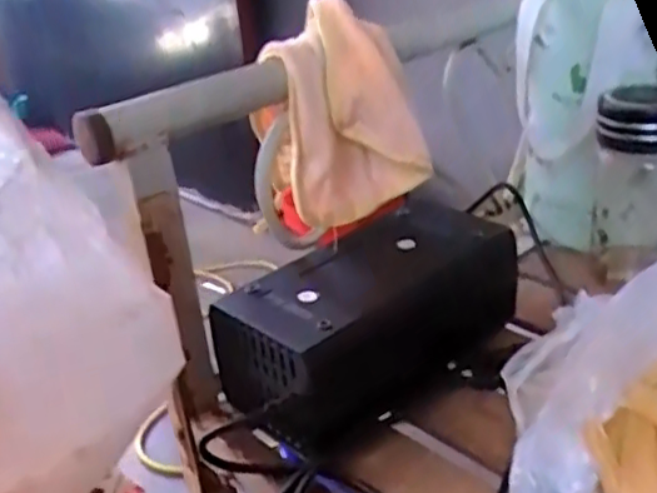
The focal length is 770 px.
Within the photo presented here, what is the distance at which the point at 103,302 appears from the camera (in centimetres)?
35.7

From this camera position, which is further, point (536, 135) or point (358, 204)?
point (536, 135)

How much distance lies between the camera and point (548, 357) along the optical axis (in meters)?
0.485

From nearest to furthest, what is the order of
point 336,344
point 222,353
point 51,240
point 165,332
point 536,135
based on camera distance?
point 51,240 < point 165,332 < point 336,344 < point 222,353 < point 536,135

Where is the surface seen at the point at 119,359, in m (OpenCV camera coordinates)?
(-0.101, 0.055, 0.373)

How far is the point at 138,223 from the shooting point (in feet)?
1.518

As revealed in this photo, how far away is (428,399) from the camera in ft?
1.744

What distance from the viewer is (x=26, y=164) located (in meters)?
0.334

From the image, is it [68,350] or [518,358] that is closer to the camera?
[68,350]

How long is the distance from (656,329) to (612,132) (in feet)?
0.454

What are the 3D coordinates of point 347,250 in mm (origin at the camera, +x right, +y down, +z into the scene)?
(14, 3, 559)

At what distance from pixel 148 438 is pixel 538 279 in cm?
67.4

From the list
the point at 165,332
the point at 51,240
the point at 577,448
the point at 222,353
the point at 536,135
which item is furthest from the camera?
the point at 536,135

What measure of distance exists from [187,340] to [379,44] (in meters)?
0.246

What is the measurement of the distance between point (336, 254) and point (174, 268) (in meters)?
0.121

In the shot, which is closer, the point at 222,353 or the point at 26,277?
the point at 26,277

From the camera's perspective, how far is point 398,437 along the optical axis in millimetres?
500

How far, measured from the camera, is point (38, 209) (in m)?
0.341

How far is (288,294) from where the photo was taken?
0.520 metres

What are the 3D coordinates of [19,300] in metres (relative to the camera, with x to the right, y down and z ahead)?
(-0.140, 0.025, 0.349)

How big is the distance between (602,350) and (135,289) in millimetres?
269

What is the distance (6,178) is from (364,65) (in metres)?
0.260

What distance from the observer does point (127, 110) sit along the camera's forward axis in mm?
441
